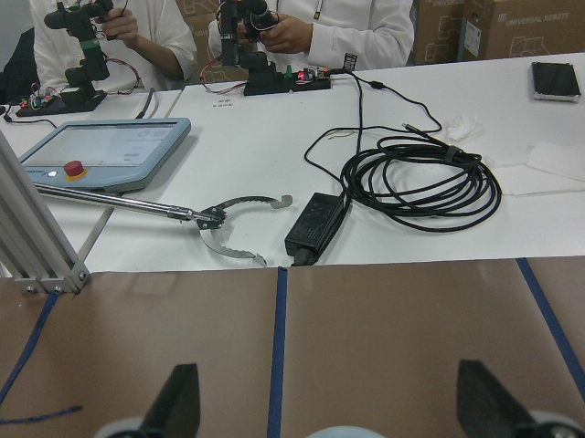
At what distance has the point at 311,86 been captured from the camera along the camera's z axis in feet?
3.10

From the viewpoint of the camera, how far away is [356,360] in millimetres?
357

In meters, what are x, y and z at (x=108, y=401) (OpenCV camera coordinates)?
(-0.155, 0.152, 0.354)

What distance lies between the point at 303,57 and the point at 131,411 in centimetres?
103.7

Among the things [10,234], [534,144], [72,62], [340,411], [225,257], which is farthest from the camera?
[72,62]

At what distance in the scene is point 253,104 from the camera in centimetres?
92.5

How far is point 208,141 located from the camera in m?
0.82

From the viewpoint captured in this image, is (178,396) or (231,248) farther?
(231,248)

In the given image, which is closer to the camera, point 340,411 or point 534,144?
point 340,411

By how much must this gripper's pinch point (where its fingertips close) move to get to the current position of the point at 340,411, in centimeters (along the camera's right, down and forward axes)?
(2.4, 9.0, 16.7)

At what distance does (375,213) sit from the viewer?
2.004 feet

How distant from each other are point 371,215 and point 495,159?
9.38 inches

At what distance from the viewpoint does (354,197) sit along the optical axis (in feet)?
2.06

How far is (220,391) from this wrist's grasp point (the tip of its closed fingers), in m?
0.22

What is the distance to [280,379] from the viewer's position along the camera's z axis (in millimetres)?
352

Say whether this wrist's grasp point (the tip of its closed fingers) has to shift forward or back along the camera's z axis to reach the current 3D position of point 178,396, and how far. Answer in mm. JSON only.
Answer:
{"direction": "back", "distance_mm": 38}

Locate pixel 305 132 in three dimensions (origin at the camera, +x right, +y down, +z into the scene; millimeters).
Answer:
(22, -164, 809)

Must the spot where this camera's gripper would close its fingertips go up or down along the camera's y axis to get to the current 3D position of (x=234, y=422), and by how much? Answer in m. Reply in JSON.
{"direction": "down", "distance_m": 0.100}

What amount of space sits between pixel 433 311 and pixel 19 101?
1.10m

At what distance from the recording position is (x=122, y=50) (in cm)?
124.5

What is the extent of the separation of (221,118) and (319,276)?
1.849 feet

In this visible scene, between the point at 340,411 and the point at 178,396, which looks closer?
the point at 178,396

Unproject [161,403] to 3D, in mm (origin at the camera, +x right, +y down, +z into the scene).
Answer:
(-37, 52, 118)

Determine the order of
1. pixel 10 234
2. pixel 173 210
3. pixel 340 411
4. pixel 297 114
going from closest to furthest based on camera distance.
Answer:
pixel 340 411 < pixel 10 234 < pixel 173 210 < pixel 297 114

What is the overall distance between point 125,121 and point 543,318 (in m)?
0.79

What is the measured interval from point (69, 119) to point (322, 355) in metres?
0.88

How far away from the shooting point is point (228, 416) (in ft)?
1.09
